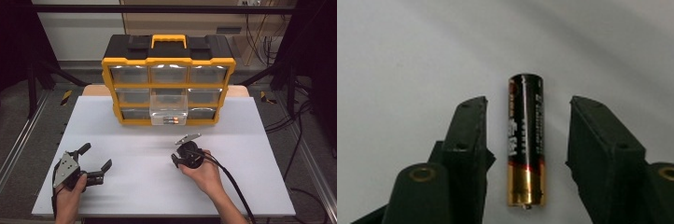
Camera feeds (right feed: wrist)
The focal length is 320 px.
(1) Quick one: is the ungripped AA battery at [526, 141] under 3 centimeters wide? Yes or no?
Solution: yes
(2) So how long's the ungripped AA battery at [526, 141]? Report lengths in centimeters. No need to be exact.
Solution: 5 centimeters
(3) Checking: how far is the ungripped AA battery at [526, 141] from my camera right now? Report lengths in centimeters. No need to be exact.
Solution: 12 centimeters
